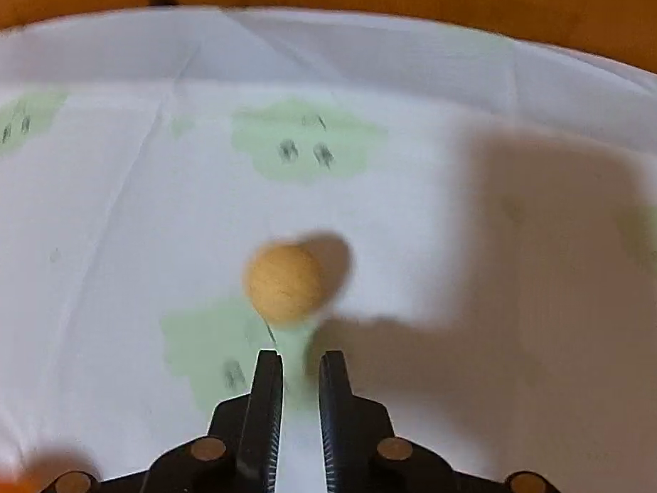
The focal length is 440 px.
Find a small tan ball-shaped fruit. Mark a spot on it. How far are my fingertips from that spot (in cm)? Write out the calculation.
Where the fingertips would meet: at (303, 367), depth ≈ 12.9 cm
Small tan ball-shaped fruit: at (289, 282), depth ≈ 13.5 cm
Ahead = object depth − fingertip depth = 13.5 − 12.9 = 0.6 cm
Right of the fingertips ≈ -0.4 cm
Down from the fingertips ≈ -2.6 cm
Straight-line distance = √(ahead² + right² + down²) = √(0.6² + (-0.4)² + (-2.6)²) = 2.7 cm
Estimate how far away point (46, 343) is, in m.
0.150
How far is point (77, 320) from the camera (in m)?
0.154
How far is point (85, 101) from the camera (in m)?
0.207
